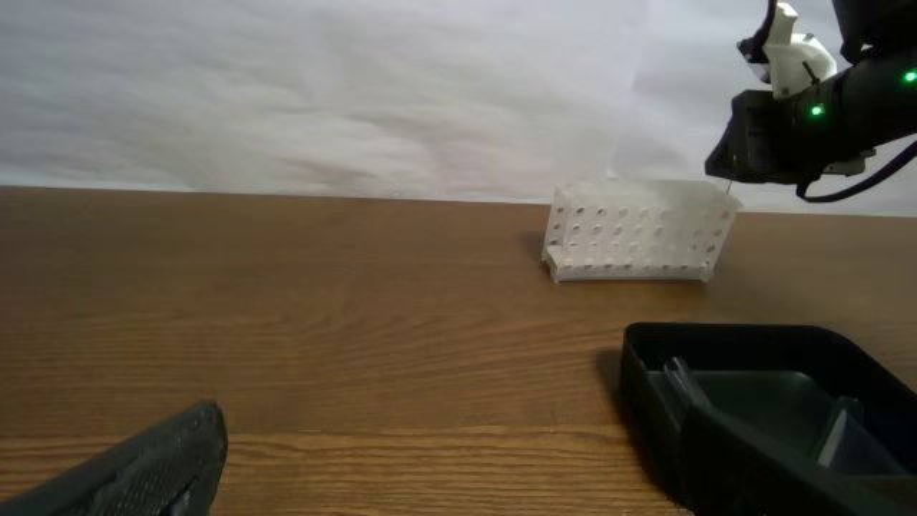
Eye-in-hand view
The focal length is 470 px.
(1) How much approach distance remains between the fingertips and the tray @ (x=652, y=387)? Roughly is fine. Write numbers in words.
Solution: Sixteen centimetres.
(2) Is the tray @ (x=652, y=387) leftward or rightward of the gripper?
Solution: Right.
